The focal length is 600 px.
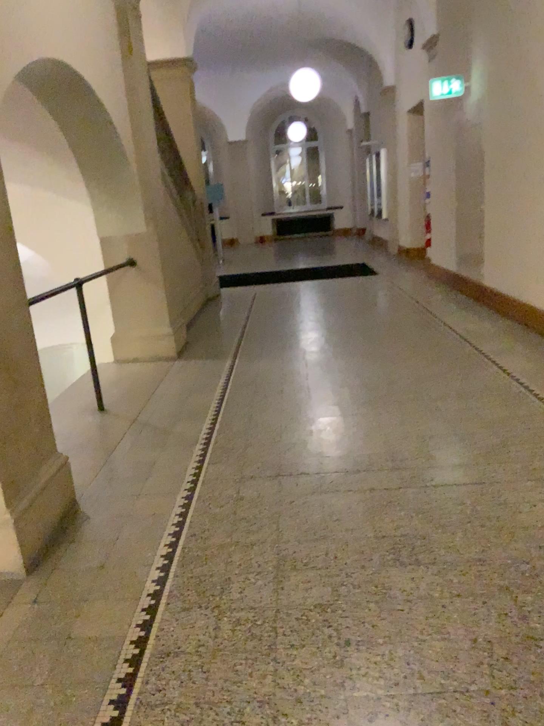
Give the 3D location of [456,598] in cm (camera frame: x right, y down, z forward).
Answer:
(63, 82, 203)

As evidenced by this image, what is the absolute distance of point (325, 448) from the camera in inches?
130

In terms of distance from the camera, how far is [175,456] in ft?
11.0

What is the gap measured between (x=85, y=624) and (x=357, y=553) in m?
1.02

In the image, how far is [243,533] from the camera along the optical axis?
2529 mm

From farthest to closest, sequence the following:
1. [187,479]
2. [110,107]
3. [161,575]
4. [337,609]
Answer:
1. [110,107]
2. [187,479]
3. [161,575]
4. [337,609]

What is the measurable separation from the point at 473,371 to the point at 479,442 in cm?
125

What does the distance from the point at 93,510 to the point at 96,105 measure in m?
3.11

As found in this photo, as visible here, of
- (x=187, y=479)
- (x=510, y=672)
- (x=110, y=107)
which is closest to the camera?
(x=510, y=672)

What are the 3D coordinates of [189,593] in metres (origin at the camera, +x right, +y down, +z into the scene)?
(-0.29, 0.86, 2.16)

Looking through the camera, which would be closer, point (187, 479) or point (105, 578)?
point (105, 578)

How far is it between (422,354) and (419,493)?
89.7 inches

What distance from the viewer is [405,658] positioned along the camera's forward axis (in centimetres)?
179

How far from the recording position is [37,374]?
260cm

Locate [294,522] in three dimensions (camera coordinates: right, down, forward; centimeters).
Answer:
(10, 72, 258)

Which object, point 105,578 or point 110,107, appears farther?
point 110,107

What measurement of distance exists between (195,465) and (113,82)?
10.2 ft

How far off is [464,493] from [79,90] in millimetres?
3636

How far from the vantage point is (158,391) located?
4.53 metres

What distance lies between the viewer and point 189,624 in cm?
200

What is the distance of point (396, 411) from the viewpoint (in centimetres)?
372

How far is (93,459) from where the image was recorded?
10.9ft

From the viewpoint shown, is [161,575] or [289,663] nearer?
[289,663]
